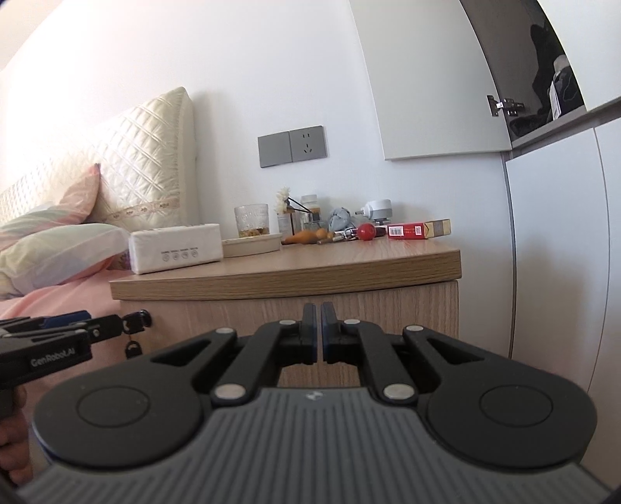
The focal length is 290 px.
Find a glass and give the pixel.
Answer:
[251, 220]

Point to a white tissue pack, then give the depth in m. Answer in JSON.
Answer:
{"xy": [176, 247], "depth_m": 0.371}

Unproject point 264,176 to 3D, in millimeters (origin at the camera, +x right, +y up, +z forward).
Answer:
(-132, 164, 728)

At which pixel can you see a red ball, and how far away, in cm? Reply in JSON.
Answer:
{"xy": [366, 230], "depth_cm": 46.9}

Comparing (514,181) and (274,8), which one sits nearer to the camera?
(514,181)

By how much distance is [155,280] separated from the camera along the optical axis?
0.28 metres

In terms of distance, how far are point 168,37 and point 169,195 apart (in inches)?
25.12

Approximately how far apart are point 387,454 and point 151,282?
12.39 inches

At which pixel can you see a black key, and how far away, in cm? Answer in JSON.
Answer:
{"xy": [135, 319], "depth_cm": 28.5}

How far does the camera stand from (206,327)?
284 millimetres

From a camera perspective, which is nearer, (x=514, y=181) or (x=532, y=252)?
(x=532, y=252)

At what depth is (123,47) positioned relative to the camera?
760 mm

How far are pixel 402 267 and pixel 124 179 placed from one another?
734mm

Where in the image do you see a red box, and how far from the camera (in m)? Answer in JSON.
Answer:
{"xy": [417, 229], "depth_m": 0.365}

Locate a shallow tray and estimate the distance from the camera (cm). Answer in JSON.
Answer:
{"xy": [252, 245], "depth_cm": 47.5}

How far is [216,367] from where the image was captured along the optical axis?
0.236 feet

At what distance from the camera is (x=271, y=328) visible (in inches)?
3.67

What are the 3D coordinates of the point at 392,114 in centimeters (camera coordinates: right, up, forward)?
(18.9, 30.9, 64.6)

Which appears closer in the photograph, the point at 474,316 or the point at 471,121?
the point at 471,121

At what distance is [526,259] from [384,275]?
0.57m

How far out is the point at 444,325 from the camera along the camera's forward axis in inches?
9.31

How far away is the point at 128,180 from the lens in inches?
25.04

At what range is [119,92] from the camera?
774 millimetres
